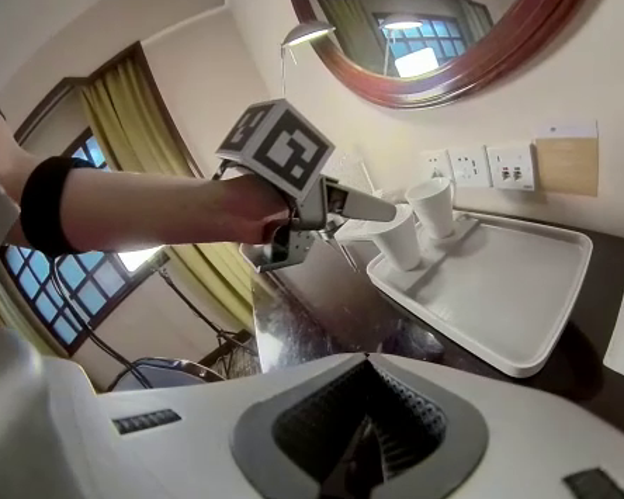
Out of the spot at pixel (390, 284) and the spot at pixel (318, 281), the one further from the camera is the spot at pixel (318, 281).
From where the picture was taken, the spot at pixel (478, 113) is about 259 mm away.
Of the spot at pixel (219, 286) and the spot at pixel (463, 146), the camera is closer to the spot at pixel (463, 146).
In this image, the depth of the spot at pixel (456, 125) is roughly 319 mm.
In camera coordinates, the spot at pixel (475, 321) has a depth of 198 mm.
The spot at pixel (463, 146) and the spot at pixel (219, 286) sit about 1565 mm from each other.
